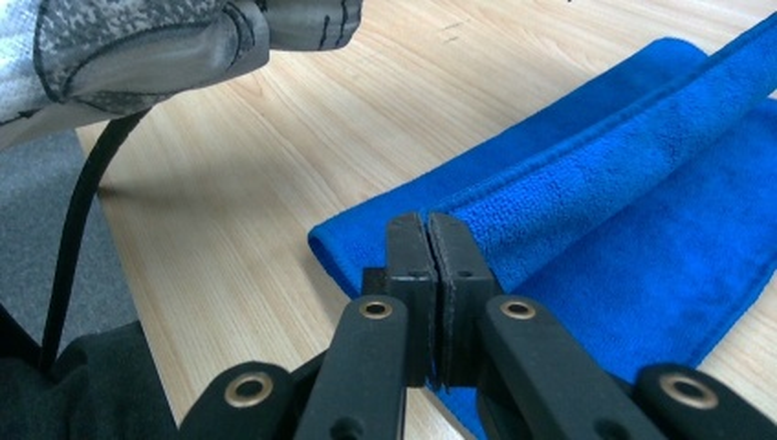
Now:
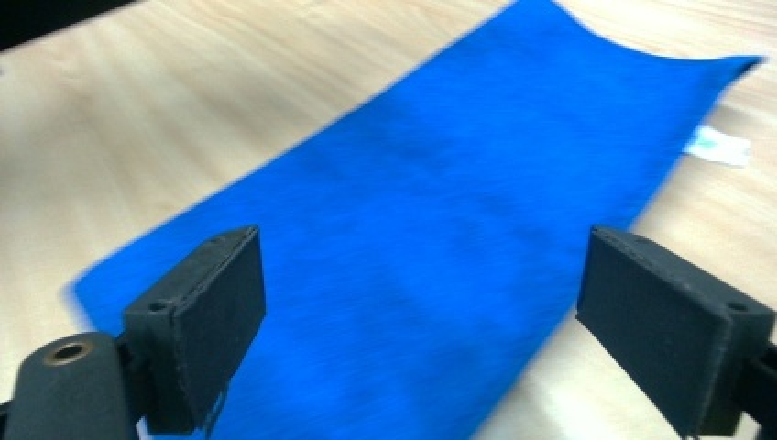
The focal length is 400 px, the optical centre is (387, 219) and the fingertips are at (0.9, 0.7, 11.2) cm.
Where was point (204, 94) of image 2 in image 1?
[368, 99]
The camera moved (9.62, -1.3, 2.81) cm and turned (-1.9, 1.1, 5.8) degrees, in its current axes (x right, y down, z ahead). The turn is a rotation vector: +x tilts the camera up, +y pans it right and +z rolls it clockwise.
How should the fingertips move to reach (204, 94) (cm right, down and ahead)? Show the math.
Same point in image 1: (368, 99)
Lens distortion: small
Corrected for the turn = (368, 99) rotated by (1.9, -1.1, -5.8) degrees = (347, 87)
Shift in x = 347 − 204 = 143 px
Pixels from centre = 347 − 387 = -40 px
Depth = (focal length × move right − pixels from centre × move ahead) ÷ shift = (400 × 9.62 − (-40) × 2.81) ÷ 143 = (3848 − (-112.4)) ÷ 143 = 3960.4 ÷ 143 = 27.7 cm
Right of the camera = (x − centre x) × depth ÷ focal length = (204 − 387) × 27.7 ÷ 400 = -12.7 cm
Down from the camera = (y − centre y) × depth ÷ focal length = (94 − 219) × 27.7 ÷ 400 = -8.7 cm
From the fingertips = (right, down, depth) − fingertips = (-12.7, -8.7, 27.7) − (0.9, 0.7, 11.2) = (-13.6, -9.4, 16.5) cm
If I closed now, would that point be between the fingertips? no
